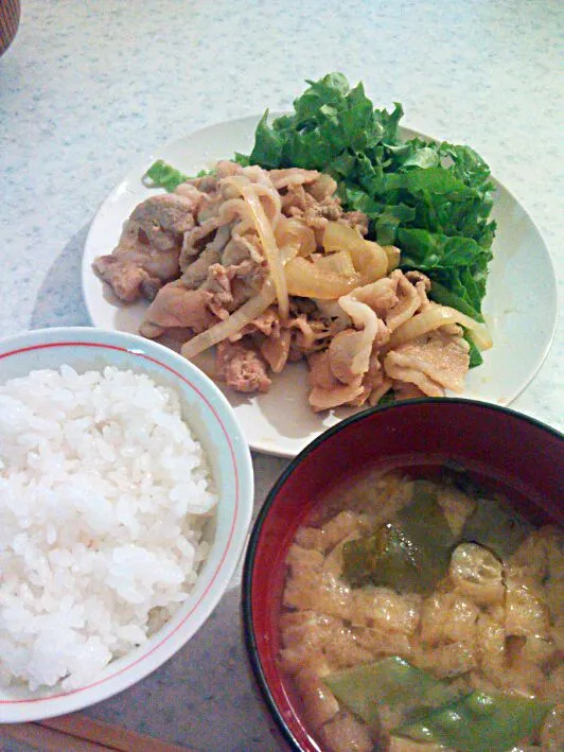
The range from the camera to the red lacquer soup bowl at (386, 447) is 13.7 inches.
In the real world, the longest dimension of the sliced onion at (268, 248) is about 2.3 inches.
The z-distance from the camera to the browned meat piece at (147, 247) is 17.9 inches.
